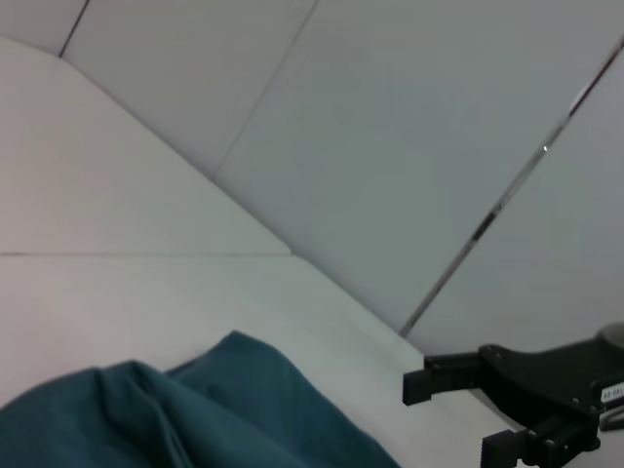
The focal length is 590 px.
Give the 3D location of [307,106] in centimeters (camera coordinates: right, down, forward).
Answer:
(0.3, -19.1, 86.5)

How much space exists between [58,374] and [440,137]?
0.579 metres

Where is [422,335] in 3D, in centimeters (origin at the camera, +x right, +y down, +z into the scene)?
(15.8, 13.2, 80.1)

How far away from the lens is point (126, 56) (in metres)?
1.002

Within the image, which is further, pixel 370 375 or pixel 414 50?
pixel 414 50

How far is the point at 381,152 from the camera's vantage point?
81.9cm

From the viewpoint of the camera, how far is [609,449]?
28.40 inches

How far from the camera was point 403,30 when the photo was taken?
0.800 m

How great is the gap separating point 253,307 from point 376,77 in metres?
0.393

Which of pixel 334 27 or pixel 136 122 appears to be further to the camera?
pixel 136 122

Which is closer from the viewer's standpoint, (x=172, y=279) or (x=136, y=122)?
(x=172, y=279)

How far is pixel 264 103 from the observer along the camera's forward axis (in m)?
0.895

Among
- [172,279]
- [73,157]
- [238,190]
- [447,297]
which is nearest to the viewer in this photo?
[172,279]

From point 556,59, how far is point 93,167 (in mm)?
565

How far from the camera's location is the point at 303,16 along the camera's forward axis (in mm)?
862

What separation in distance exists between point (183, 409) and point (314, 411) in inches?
5.95

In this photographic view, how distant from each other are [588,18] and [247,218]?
0.507 meters

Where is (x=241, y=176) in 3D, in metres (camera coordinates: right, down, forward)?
(-0.099, -0.094, 0.916)

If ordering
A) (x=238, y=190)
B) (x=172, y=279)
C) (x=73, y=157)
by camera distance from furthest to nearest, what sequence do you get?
1. (x=238, y=190)
2. (x=73, y=157)
3. (x=172, y=279)

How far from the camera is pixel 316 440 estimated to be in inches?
16.61

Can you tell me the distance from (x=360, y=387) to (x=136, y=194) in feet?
1.100

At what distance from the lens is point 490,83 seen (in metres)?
0.757

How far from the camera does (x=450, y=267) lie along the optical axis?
78.5cm
